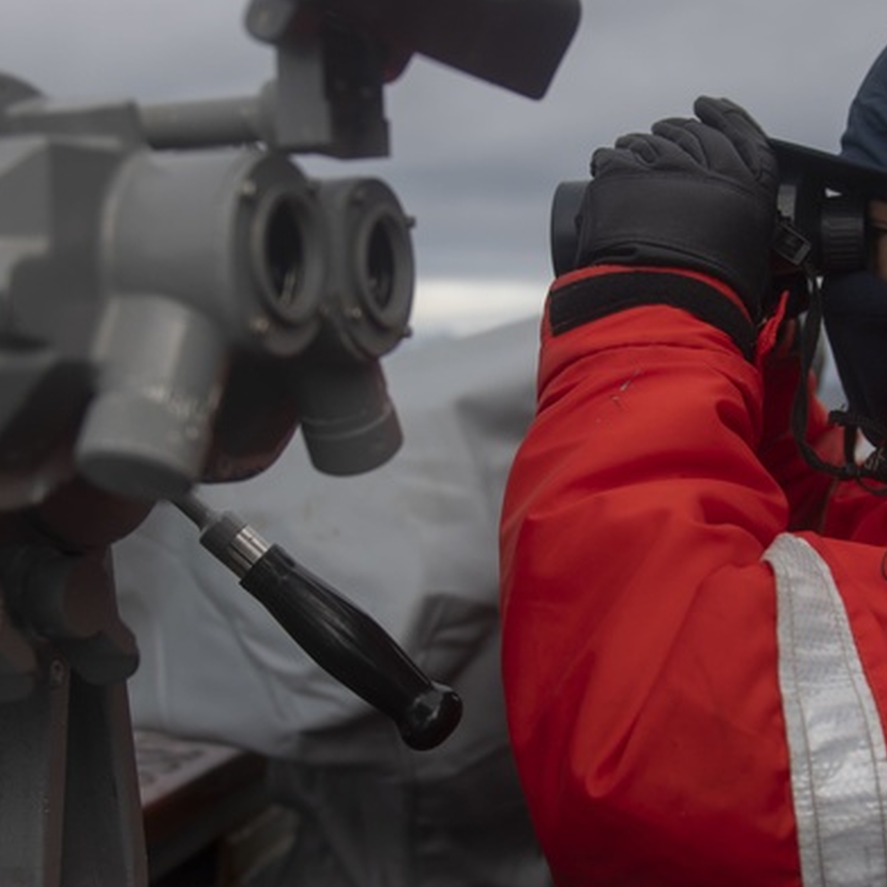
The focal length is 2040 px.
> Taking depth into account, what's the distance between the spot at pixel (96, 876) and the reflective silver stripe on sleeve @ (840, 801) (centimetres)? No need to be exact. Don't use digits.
Thirty-six centimetres.
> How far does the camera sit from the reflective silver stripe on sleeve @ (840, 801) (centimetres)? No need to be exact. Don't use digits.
Ninety-eight centimetres.
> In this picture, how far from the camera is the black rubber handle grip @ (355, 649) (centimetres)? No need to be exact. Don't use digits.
Ninety-four centimetres.
